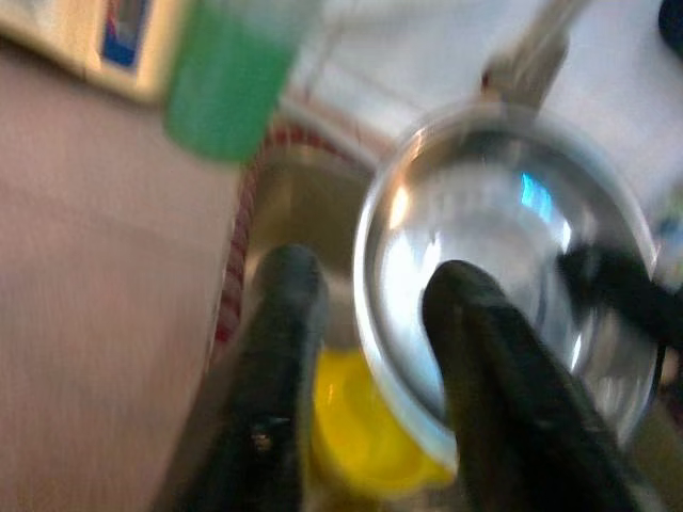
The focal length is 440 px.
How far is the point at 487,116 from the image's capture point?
0.20 meters

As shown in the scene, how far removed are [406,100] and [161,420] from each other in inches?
15.07

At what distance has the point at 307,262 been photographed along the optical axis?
0.10 m

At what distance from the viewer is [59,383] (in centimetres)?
14.2

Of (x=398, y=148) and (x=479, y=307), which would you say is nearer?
(x=479, y=307)

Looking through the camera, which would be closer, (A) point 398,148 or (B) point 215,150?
(A) point 398,148

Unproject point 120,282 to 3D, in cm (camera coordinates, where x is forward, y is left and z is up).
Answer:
(18.2, 9.4, -1.0)

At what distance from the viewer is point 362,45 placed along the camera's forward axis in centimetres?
39.9

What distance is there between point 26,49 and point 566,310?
33.4cm

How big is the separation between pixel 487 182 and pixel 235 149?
0.488ft

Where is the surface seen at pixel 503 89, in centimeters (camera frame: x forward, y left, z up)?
(40.3, -15.1, 15.9)

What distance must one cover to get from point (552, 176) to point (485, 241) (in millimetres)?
50

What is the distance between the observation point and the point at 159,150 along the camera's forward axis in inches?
9.93

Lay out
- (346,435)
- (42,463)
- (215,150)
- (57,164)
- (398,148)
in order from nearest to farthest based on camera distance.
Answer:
1. (42,463)
2. (398,148)
3. (57,164)
4. (215,150)
5. (346,435)

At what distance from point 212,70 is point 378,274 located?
0.476 feet

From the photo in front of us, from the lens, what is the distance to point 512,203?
223mm

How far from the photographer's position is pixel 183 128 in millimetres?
253

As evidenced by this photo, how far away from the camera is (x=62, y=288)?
16.5cm

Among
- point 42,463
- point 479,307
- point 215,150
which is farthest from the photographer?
point 215,150

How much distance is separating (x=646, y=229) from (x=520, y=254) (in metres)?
0.07

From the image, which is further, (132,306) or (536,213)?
(536,213)

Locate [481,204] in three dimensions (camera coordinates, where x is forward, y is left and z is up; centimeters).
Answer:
(21.8, -7.0, 2.7)

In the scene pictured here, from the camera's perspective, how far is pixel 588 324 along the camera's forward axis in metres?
0.23
